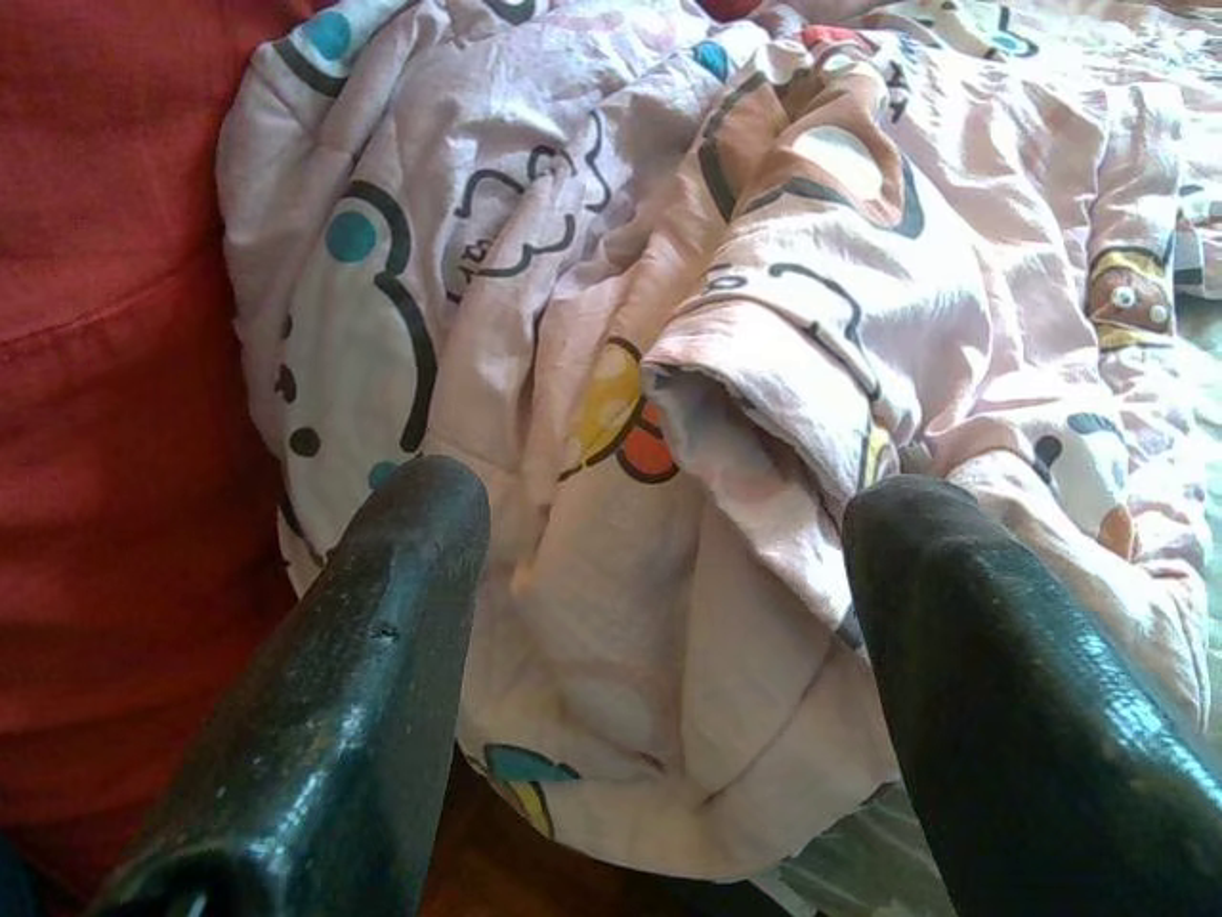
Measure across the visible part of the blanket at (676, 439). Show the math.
True size ≈ 49.0 cm
Edges: (266, 439), (1190, 439)
Size in pixels = 1190 − 266 = 924 px
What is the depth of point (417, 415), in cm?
38.7
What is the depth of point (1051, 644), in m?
0.06
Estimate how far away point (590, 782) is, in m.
0.40
